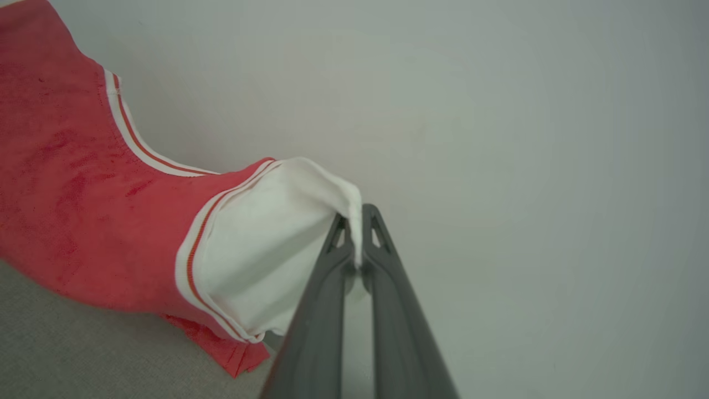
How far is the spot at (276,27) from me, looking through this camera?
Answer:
It's about 25.0cm away.
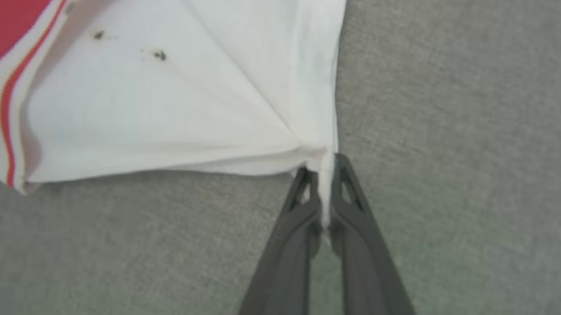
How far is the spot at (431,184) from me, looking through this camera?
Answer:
It's about 11.7cm away.
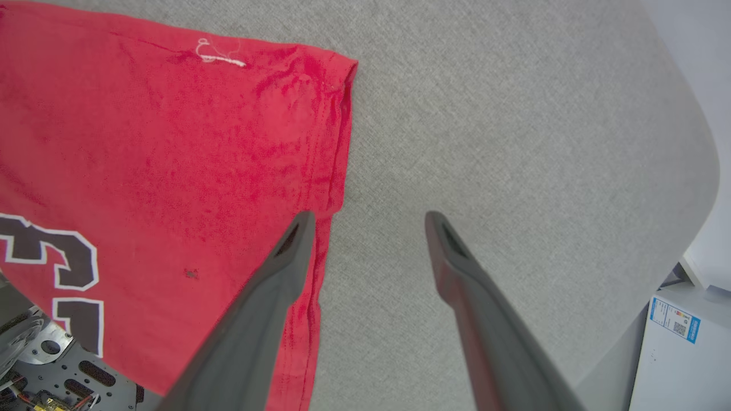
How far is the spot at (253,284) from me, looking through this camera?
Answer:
It's about 7.4cm away.
